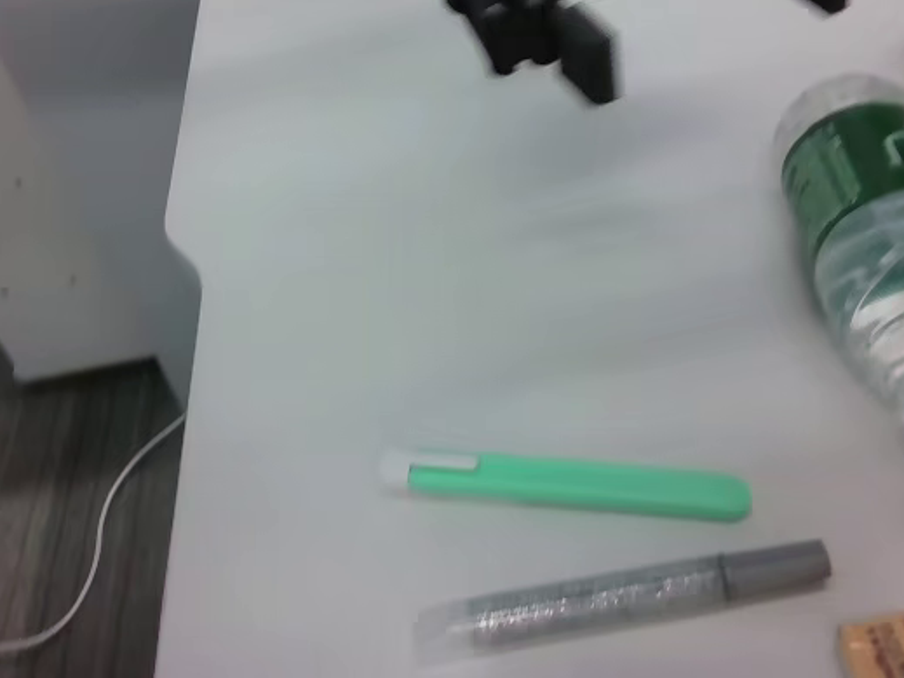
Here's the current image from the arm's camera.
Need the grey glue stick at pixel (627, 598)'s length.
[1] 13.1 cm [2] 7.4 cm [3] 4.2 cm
[1] 13.1 cm
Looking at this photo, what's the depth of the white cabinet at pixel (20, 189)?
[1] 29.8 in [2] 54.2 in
[2] 54.2 in
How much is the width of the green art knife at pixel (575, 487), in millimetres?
17 mm
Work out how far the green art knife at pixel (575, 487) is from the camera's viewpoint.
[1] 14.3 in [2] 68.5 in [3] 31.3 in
[1] 14.3 in
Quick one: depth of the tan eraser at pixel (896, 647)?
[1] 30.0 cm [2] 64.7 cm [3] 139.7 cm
[1] 30.0 cm
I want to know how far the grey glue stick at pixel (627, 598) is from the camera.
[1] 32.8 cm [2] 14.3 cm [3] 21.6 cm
[1] 32.8 cm
